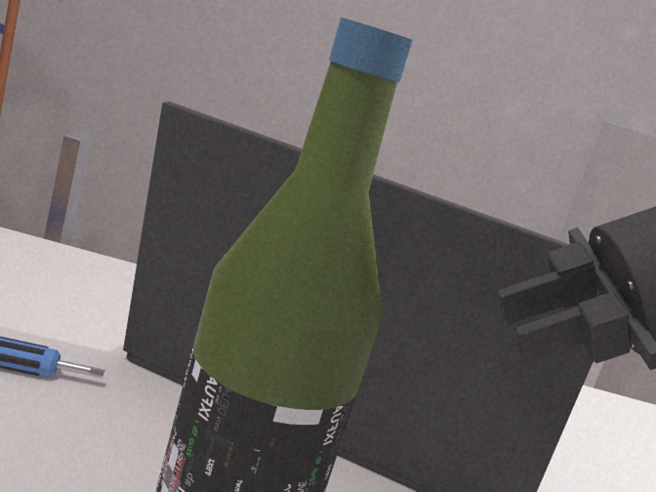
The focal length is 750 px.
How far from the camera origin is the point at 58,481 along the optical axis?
455 mm

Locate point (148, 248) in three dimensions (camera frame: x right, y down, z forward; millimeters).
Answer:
(-135, 2, 575)

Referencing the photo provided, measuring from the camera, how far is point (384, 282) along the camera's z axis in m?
0.51

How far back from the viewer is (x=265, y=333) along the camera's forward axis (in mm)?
294

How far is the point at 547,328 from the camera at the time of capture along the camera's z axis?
13.78 inches

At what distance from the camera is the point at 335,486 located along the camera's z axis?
527 mm

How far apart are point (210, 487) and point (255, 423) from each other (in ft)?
0.12

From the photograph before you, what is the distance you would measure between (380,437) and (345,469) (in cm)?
3.6

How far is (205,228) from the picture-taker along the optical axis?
55.1cm

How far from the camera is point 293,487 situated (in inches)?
12.50

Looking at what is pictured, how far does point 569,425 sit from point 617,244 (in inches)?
17.54

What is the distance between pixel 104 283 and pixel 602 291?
20.58 inches

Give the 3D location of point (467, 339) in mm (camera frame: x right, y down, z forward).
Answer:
(93, 63, 498)

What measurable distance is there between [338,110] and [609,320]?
159 millimetres

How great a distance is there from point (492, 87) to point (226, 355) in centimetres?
259.1

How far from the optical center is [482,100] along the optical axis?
2747 mm

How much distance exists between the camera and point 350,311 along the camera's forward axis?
0.30m

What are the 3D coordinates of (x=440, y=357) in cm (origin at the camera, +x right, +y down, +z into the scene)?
(7.7, 7.7, 51.0)
